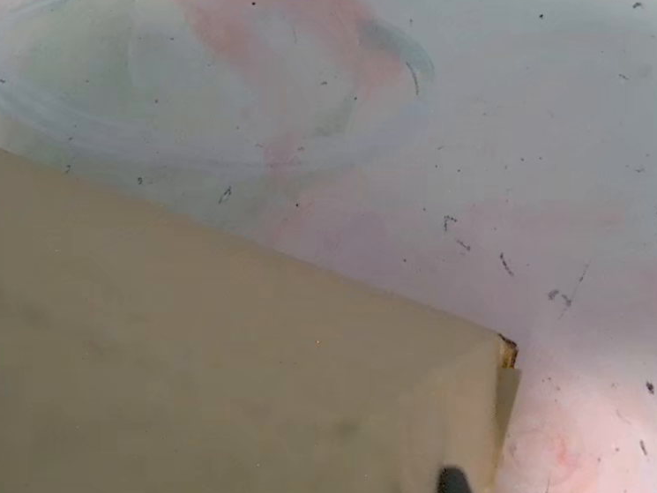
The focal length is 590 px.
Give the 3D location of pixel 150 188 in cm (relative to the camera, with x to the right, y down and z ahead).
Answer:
(-8.8, -3.0, 31.6)

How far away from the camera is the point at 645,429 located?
0.225m

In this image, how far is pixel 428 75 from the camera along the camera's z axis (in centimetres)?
29.3

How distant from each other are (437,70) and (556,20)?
0.220 ft

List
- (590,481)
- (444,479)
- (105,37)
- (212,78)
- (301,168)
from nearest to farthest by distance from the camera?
(444,479) → (590,481) → (301,168) → (212,78) → (105,37)

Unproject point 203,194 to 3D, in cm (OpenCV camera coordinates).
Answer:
(-6.0, -2.6, 30.7)

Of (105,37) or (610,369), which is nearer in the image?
(610,369)

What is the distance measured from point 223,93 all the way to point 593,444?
0.769 ft

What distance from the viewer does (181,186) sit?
1.021 feet

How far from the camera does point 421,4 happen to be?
0.306 meters

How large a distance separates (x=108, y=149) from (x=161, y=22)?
0.252 ft

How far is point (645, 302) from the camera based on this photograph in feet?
0.776

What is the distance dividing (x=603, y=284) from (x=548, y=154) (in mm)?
60

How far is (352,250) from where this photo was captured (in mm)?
278

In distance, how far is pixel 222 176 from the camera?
12.08 inches

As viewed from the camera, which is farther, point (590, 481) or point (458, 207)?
point (458, 207)

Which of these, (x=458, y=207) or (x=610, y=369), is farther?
(x=458, y=207)

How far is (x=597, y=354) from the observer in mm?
237

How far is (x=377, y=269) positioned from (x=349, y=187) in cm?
4.1

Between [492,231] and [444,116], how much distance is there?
0.197ft

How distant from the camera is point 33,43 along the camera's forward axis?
36.6 centimetres

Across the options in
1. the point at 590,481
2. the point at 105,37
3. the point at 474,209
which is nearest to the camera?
the point at 590,481

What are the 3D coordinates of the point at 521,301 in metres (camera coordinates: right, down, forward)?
(0.084, 0.021, 0.250)
